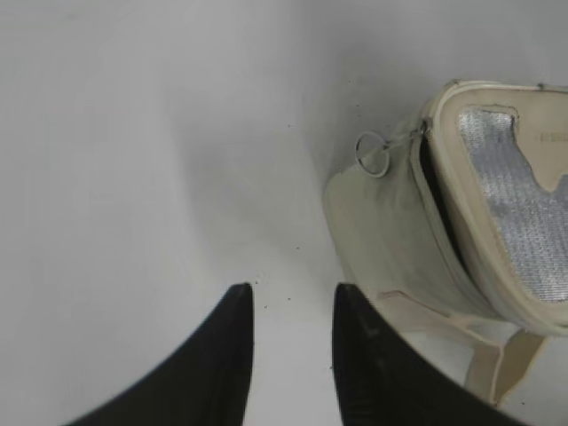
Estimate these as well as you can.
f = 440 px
Comparing the surface at (251, 94) and the surface at (516, 277), the smaller distance from the camera belongs to the surface at (516, 277).
As far as I can tell, the surface at (544, 232) is two hundred forty-one millimetres from the camera.
As far as I can tell, the surface at (70, 216) is two hundred ninety-three millimetres from the camera.
The nearer to the camera, of the surface at (179, 250) and the surface at (455, 306), is the surface at (455, 306).
